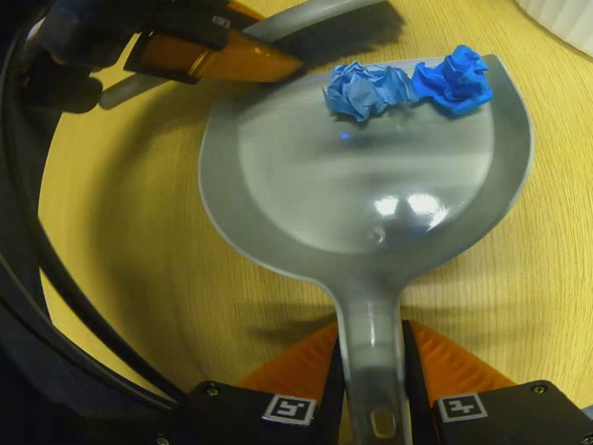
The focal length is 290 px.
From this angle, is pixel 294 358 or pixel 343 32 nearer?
pixel 294 358

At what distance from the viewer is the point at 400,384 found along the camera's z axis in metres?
0.088

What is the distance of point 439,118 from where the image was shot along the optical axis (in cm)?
13.5

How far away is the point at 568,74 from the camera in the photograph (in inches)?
4.23

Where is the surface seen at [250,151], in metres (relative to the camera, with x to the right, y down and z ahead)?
(-0.031, -0.051, 0.177)

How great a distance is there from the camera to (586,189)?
10.1cm

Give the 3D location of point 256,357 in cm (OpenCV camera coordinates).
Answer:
(-3.1, 9.7, 16.6)

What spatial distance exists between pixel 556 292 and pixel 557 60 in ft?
0.629

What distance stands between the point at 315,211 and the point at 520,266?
118 millimetres

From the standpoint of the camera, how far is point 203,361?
0.602ft

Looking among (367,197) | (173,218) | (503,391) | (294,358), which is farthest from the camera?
(173,218)

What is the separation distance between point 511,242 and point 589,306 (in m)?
0.073

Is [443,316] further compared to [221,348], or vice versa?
[221,348]

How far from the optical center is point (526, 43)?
0.121m

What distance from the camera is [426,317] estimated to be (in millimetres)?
131

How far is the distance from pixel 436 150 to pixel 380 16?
0.144 m

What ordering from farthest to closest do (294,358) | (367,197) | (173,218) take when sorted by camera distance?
(173,218) > (367,197) > (294,358)

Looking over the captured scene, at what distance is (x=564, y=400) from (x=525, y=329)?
8.3cm

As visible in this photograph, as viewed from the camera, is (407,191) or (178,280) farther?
(178,280)

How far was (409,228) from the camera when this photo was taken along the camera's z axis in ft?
0.443

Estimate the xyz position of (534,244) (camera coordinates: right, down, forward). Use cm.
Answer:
(12.4, 1.3, 11.3)

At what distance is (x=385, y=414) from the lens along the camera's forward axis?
0.274 ft

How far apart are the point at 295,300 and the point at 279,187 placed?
0.242 feet
